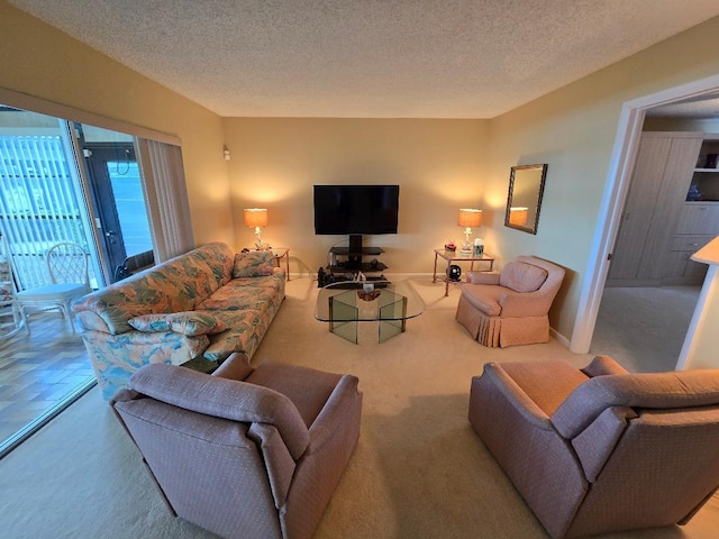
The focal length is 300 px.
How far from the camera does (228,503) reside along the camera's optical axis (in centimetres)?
112

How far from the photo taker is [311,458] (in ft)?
3.85

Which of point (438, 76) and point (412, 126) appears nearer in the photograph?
point (438, 76)

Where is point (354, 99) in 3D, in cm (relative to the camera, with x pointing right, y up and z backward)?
(-6, 201, -349)

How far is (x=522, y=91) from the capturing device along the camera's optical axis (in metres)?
3.20

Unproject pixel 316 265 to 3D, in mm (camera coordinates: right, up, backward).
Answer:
(-732, 67, -5000)

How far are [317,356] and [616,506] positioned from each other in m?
2.12

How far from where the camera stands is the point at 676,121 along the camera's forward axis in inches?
161

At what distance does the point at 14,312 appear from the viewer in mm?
2918

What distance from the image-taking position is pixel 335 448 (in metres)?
1.40

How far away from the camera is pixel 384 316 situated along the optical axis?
289 centimetres

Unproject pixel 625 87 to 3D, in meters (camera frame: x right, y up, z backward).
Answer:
(2.10, 1.44, -2.33)

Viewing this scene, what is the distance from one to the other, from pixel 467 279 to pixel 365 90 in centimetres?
243

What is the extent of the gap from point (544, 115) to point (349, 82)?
2204 mm

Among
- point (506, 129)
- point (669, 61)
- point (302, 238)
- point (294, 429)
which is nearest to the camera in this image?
point (294, 429)

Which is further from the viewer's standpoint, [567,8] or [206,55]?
[206,55]

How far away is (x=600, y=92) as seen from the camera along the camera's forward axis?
256 cm

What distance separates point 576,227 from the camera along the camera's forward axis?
2.83 m

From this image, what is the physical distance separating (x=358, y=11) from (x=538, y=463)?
2571mm

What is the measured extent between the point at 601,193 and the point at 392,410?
254 centimetres

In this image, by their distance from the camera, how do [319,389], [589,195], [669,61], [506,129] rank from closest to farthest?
1. [319,389]
2. [669,61]
3. [589,195]
4. [506,129]

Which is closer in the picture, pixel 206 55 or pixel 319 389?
pixel 319 389

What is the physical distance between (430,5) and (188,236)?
3.33m
